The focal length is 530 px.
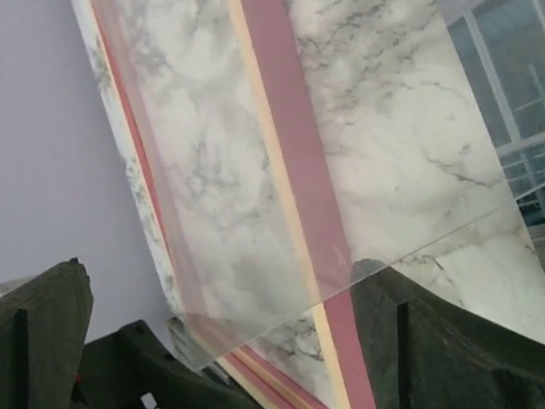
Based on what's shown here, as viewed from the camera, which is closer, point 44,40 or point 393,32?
point 393,32

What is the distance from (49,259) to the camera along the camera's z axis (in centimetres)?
75.2

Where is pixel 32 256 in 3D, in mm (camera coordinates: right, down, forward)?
(-350, 76, 742)

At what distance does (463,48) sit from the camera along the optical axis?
0.148 m

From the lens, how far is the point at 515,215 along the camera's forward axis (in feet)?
0.509

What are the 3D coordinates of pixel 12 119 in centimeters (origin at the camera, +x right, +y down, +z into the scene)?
(-37.4, -12.3, 72.9)

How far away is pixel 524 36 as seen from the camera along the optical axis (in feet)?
0.428

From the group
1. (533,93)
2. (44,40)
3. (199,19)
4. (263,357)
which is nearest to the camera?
(533,93)

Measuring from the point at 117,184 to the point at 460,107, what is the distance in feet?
2.272

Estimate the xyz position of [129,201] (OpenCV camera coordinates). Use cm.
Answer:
(-22.0, -0.4, 79.4)

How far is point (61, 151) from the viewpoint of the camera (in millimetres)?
755

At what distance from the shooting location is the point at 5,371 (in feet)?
0.306

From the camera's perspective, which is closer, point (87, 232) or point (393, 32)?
point (393, 32)

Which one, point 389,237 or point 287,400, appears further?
point 287,400

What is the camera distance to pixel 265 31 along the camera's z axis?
0.224 m

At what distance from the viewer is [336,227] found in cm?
24.3

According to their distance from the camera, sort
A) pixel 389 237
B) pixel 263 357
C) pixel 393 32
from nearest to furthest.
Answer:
pixel 393 32
pixel 389 237
pixel 263 357

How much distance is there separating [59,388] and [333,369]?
160 millimetres

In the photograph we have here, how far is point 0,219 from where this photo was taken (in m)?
0.724

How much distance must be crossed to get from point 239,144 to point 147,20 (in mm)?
167

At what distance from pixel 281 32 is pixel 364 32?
0.167ft

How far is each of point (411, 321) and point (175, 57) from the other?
1.070ft

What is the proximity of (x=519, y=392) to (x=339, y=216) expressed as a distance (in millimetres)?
179
